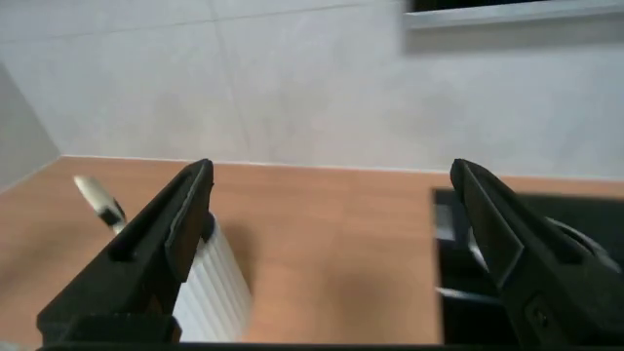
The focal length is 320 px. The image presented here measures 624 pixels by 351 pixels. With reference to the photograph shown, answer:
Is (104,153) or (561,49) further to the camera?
(104,153)

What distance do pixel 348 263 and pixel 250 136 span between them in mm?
475

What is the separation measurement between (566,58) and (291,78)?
572 millimetres

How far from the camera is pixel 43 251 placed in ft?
2.475

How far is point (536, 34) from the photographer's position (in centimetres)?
61.1

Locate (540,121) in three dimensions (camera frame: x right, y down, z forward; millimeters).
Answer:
(511, -118, 704)

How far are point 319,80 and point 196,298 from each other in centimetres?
55.0

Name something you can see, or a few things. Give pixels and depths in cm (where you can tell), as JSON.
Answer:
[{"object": "utensil handle", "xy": [97, 199]}, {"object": "holder", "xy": [219, 283], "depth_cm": 44.4}]

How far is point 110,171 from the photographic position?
1029 mm

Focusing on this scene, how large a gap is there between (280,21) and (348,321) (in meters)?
0.622

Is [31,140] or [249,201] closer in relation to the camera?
[249,201]

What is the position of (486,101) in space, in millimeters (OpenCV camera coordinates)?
(389, -162, 705)

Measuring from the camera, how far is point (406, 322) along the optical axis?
513 millimetres

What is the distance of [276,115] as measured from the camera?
2.787ft

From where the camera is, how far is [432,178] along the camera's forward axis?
0.801 m

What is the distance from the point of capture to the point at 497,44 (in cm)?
63.5

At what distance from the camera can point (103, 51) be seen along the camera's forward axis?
2.830ft

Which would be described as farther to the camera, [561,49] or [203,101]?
[203,101]
